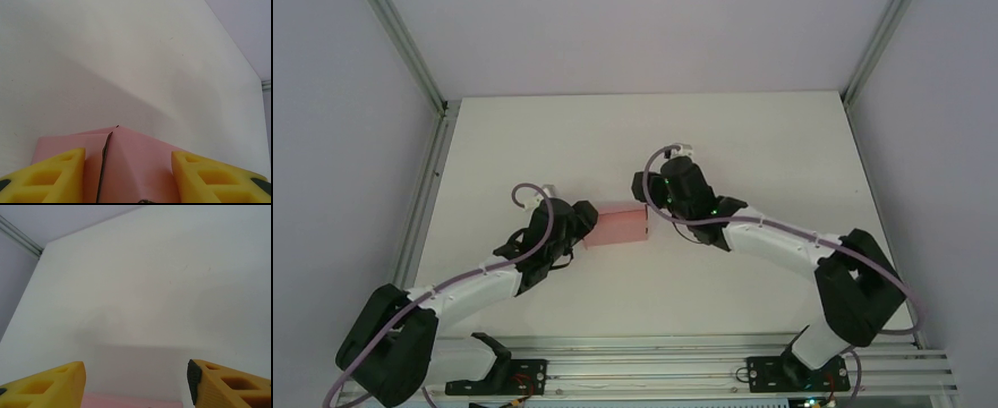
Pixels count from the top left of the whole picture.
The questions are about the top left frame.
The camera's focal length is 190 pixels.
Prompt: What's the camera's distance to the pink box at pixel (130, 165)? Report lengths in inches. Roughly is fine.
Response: 4 inches

